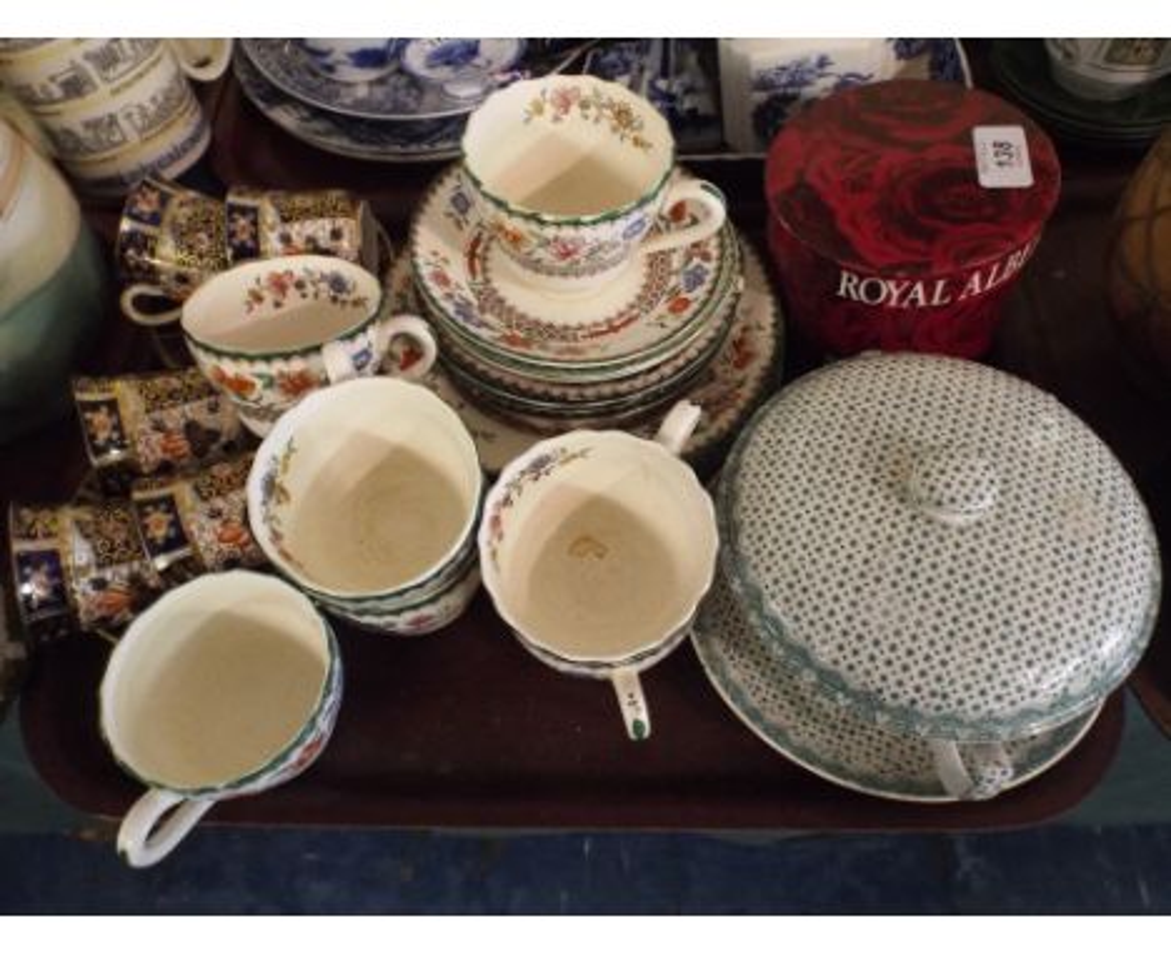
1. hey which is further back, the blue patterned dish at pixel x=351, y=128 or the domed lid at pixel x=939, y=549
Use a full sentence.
Comparing how far the blue patterned dish at pixel x=351, y=128 and the domed lid at pixel x=939, y=549 are from the camera, the farther is the blue patterned dish.
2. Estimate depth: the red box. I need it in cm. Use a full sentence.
The red box lies at roughly 67.3cm from the camera.
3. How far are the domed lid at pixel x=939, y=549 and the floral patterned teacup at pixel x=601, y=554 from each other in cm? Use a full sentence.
The floral patterned teacup at pixel x=601, y=554 lies at a distance from the domed lid at pixel x=939, y=549 of about 15.7cm.
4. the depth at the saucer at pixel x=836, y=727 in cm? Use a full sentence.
The range from the camera to the saucer at pixel x=836, y=727 is 66.1cm.
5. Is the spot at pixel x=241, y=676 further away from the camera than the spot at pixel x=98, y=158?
Nope
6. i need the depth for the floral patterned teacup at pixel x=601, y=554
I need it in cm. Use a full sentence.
The scene depth at the floral patterned teacup at pixel x=601, y=554 is 70.2cm.
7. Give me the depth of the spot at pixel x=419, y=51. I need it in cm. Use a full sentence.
The depth of the spot at pixel x=419, y=51 is 77.7cm.
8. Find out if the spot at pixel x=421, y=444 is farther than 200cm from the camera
Nope
